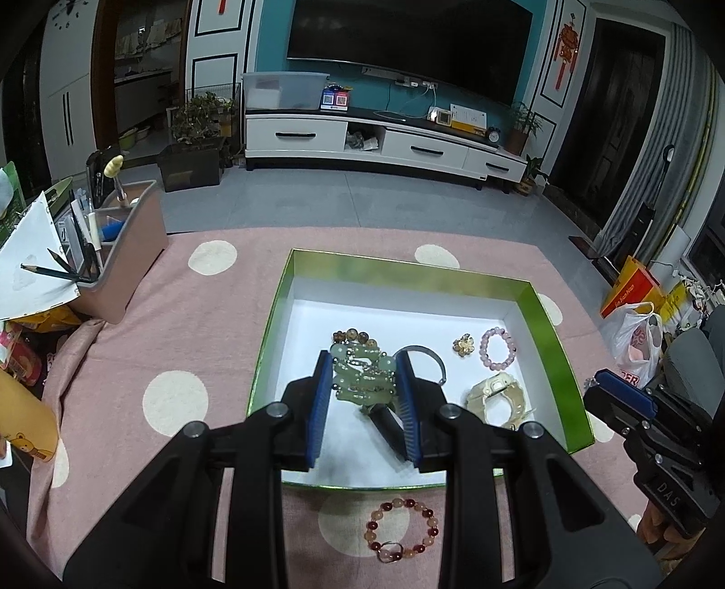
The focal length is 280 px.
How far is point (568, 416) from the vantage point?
190mm

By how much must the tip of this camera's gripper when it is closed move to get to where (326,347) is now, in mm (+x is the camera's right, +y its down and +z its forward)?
(-36, 25, 141)

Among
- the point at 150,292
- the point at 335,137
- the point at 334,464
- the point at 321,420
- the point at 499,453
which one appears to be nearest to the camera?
the point at 499,453

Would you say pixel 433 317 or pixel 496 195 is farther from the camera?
pixel 496 195

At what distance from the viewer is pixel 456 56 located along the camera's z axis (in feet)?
4.401

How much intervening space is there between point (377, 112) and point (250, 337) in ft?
5.888

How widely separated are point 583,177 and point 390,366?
3000 millimetres

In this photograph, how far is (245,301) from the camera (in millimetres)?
297

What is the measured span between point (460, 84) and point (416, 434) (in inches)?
85.31

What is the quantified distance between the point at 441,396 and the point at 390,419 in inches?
5.71

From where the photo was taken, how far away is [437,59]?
135.7 cm

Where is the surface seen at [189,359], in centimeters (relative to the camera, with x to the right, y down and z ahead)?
(-17.3, 7.2, 23.2)

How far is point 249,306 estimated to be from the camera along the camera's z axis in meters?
0.295

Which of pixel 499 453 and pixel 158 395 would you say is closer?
pixel 499 453

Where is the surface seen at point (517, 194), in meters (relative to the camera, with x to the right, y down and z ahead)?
(1.372, -0.822, 2.102)

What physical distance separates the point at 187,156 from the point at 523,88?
245.4cm

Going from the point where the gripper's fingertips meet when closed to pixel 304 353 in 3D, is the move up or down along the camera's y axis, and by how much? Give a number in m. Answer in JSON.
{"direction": "down", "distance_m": 0.030}

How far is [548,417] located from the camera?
0.711 feet

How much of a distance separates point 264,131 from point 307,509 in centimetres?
169.1

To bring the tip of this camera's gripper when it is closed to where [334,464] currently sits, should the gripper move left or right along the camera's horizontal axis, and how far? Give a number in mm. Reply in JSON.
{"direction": "left", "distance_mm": 23}

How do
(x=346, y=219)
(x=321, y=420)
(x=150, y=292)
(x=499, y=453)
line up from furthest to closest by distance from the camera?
(x=346, y=219), (x=150, y=292), (x=321, y=420), (x=499, y=453)

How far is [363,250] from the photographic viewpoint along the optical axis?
1.289ft

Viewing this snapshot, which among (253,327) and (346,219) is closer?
(253,327)

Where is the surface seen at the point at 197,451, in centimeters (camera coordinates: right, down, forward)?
(-4.5, 4.4, 5.6)

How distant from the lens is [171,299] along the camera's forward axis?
277 millimetres

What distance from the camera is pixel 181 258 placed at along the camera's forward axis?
1.075 feet

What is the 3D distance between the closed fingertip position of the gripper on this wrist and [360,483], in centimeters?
13.3
